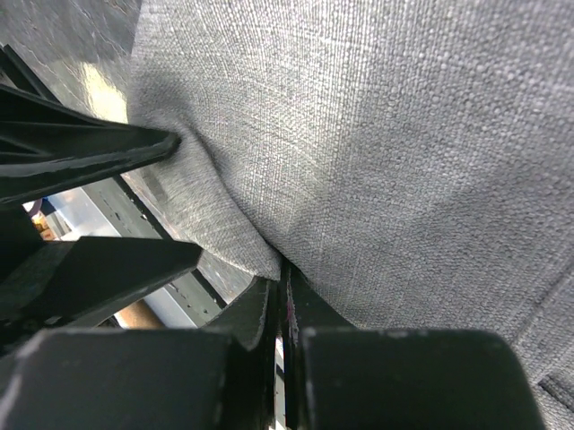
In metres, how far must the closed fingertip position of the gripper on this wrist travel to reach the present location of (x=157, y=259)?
0.053

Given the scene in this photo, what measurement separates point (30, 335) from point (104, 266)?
36mm

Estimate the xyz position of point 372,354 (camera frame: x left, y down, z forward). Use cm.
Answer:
(-0.8, 1.3, 3.3)

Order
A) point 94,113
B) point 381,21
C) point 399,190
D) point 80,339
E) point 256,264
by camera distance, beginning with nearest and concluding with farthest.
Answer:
point 80,339, point 381,21, point 399,190, point 256,264, point 94,113

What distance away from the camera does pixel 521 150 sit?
0.068 metres

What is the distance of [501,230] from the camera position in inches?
3.19

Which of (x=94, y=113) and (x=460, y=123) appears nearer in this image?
(x=460, y=123)

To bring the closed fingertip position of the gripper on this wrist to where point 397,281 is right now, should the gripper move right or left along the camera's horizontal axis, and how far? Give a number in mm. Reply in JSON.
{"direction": "right", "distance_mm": 37}

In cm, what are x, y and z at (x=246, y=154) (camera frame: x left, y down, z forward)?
(1.3, -2.1, 12.1)

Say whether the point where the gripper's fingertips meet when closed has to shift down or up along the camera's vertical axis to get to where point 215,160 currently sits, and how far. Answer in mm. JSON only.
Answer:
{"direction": "up", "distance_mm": 41}

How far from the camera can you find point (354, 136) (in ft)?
0.297

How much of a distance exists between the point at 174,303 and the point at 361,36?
373mm

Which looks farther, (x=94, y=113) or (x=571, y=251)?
(x=94, y=113)

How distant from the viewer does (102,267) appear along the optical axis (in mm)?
148

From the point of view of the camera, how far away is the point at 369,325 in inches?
4.96

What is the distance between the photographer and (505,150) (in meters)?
0.070

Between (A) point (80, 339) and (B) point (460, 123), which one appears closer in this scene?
(A) point (80, 339)

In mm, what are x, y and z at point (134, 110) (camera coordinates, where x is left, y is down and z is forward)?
(58, -41, 134)

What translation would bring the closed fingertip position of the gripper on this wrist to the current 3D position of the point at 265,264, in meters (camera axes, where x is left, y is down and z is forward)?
(0.005, -0.004, -0.025)

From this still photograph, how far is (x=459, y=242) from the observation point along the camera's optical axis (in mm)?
89

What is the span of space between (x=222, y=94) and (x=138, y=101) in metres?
0.039

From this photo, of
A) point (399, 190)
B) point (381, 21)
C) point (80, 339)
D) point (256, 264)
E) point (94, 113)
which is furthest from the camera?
point (94, 113)

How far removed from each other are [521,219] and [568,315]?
26mm

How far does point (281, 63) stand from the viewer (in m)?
0.096

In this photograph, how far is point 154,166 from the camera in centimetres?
13.4

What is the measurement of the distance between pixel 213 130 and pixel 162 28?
0.035m

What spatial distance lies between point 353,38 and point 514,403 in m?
0.073
